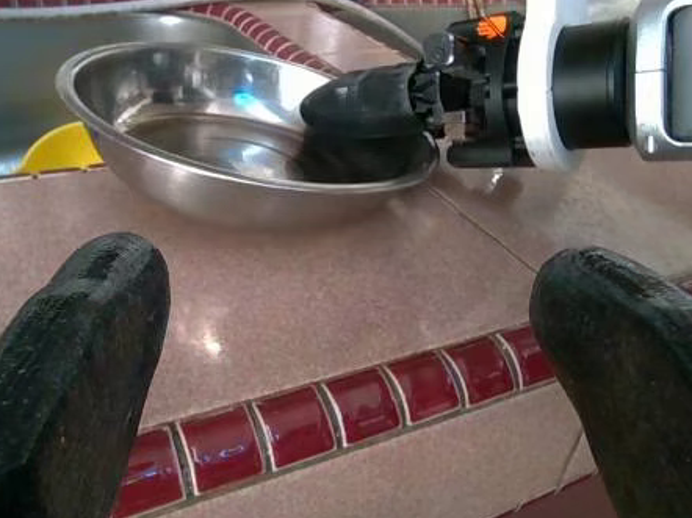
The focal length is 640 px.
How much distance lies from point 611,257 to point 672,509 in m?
0.036

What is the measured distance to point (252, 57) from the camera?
0.294 m

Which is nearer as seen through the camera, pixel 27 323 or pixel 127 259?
pixel 27 323

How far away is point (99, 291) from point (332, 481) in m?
0.115

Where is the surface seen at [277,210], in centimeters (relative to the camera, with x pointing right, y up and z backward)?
(-2.3, 1.7, -21.3)

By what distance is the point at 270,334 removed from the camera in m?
0.185

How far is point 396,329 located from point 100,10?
0.454 meters

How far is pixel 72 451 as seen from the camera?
6.4 cm

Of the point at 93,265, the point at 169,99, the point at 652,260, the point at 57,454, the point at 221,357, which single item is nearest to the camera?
the point at 57,454

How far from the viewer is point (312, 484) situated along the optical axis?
6.71 inches

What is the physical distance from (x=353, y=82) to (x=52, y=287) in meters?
0.210

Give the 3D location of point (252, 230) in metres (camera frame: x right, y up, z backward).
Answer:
(-0.033, 0.010, -0.223)

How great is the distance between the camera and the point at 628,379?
0.080 meters

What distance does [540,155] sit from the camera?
0.239 metres

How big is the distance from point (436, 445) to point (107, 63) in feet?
0.627

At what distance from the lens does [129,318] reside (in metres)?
0.082

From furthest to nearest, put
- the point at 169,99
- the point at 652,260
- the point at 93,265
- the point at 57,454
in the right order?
the point at 169,99
the point at 652,260
the point at 93,265
the point at 57,454

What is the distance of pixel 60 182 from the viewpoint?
24.7 cm

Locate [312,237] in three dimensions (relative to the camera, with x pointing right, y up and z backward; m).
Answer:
(-0.013, 0.008, -0.230)

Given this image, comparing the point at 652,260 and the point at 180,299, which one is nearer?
the point at 180,299

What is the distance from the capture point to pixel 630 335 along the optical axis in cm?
8.0

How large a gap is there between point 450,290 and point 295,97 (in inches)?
5.55

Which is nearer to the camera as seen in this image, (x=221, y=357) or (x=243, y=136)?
(x=221, y=357)
